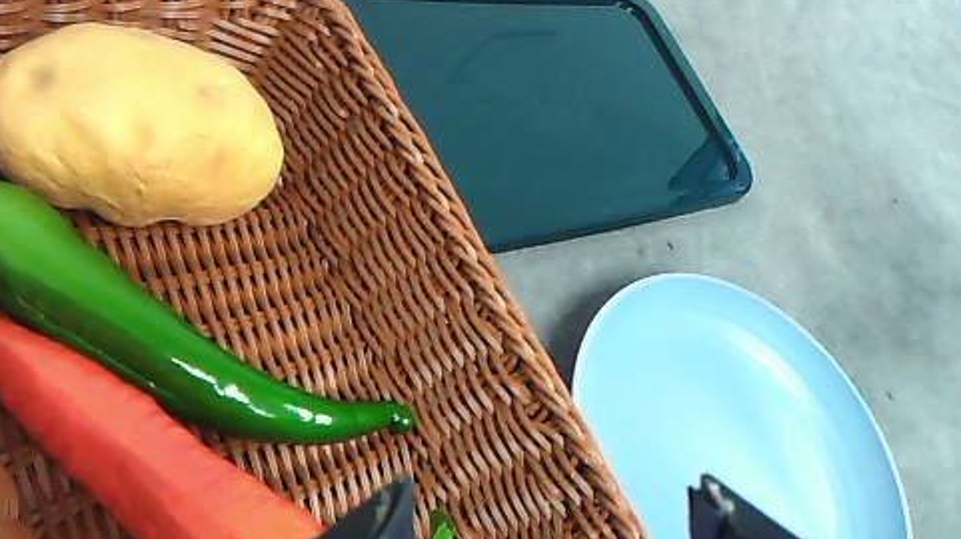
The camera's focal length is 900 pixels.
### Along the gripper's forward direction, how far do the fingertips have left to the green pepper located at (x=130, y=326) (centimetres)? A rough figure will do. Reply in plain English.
Along the tool axis, the green pepper located at (x=130, y=326) sits beyond the tool tip by 15 cm.

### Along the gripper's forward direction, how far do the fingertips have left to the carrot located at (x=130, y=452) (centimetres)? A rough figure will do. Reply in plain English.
Along the tool axis, the carrot located at (x=130, y=452) sits beyond the tool tip by 12 cm.

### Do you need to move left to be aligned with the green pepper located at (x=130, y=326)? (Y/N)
Y

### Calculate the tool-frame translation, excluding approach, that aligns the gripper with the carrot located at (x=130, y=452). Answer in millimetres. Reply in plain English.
The sideways and vertical offset from the gripper's axis to the carrot located at (x=130, y=452) is 123 mm left and 56 mm down.

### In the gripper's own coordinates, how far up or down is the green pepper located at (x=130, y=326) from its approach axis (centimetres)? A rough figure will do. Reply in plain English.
The up/down move of the end effector in its own frame that lines it up with the green pepper located at (x=130, y=326) is 3 cm down.

